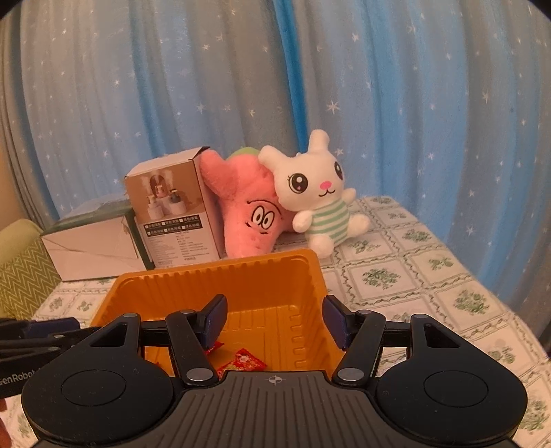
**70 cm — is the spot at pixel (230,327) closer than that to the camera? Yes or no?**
Yes

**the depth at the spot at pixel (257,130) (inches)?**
21.0 in

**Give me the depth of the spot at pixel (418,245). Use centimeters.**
37.7 cm

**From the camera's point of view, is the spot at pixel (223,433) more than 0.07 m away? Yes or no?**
No

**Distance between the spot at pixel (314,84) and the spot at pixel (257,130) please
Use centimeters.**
16.2 cm

